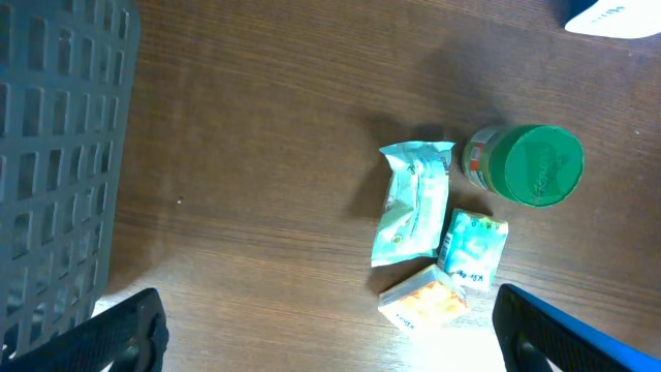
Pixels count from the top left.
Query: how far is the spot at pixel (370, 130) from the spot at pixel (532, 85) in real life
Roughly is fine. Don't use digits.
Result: seventeen centimetres
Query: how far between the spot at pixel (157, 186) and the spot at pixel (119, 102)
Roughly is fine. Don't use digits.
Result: nine centimetres
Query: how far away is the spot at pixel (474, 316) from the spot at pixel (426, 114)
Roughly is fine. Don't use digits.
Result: twenty-four centimetres
